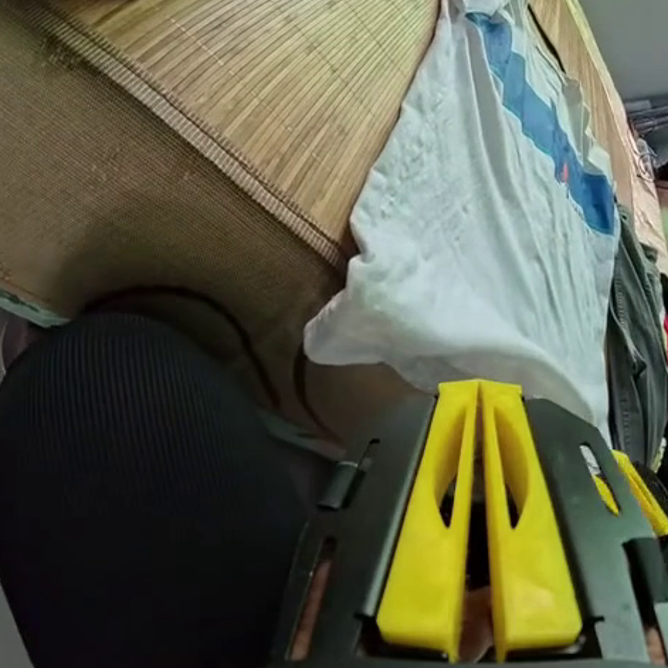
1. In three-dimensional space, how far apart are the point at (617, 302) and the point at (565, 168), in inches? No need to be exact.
13 in
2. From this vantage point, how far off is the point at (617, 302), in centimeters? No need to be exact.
71 cm
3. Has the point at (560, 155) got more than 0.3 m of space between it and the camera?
Yes
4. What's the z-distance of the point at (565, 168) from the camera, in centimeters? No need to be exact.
62 cm
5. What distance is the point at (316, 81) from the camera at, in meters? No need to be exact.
0.25 m
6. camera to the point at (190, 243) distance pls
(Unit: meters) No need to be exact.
0.24 m
